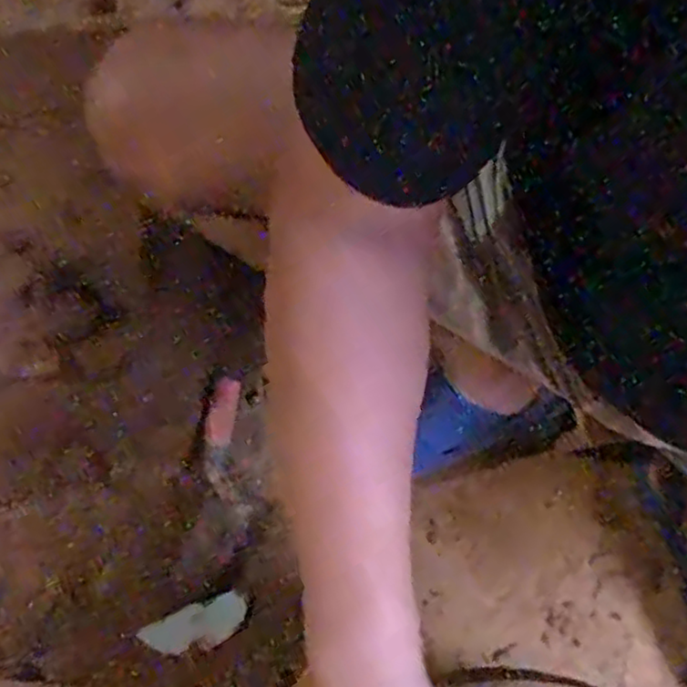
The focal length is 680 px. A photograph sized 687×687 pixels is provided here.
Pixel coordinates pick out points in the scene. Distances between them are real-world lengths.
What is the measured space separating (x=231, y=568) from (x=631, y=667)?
420mm

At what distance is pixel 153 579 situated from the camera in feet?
2.332

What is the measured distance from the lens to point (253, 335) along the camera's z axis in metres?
0.715

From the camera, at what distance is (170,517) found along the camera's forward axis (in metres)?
0.720

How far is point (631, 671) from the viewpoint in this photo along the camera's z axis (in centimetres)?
67.9

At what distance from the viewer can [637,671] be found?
0.679 meters

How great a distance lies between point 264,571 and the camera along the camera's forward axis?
28.47 inches

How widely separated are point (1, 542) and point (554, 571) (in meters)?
0.574

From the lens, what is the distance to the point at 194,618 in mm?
709

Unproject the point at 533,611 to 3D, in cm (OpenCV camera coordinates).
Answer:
(19.8, 28.0, 70.7)

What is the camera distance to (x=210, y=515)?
725 millimetres

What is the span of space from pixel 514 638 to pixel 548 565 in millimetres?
83

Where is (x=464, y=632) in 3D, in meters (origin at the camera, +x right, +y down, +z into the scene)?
(0.125, 0.299, 0.701)

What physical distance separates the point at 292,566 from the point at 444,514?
172 mm

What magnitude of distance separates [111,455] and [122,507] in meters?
0.057

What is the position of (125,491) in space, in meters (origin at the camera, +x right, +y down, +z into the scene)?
(-0.230, 0.156, 0.716)

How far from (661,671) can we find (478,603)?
0.186 metres

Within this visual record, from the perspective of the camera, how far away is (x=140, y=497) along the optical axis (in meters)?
0.717
